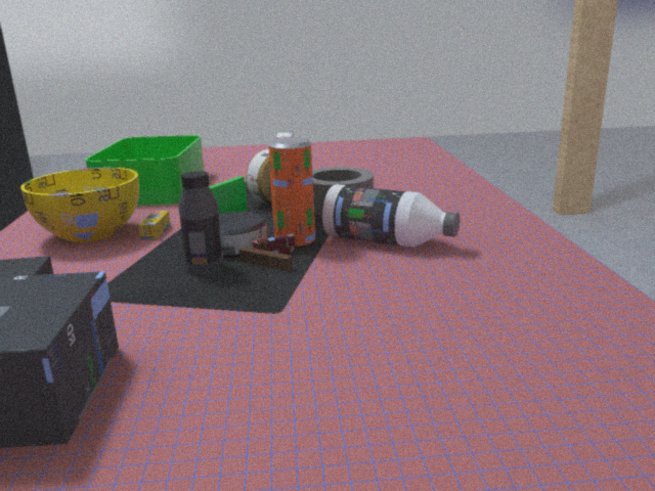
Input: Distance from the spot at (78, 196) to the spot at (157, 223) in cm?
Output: 10.7 cm.
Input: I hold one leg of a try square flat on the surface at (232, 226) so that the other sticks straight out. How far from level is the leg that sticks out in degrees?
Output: 88°.
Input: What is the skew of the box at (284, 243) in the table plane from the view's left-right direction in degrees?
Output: 27°.
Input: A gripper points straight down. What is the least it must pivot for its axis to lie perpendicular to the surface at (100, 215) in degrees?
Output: 72°.
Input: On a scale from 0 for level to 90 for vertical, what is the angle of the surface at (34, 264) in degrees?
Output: 1°.
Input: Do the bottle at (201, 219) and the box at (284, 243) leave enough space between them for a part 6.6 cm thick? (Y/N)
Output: N.
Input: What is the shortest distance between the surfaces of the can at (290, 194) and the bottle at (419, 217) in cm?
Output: 1.1 cm.
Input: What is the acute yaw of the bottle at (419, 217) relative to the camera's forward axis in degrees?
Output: 62°.
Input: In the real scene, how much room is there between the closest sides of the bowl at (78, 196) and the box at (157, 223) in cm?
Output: 1.8 cm.
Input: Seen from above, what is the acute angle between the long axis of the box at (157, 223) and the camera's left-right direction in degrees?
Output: 87°.
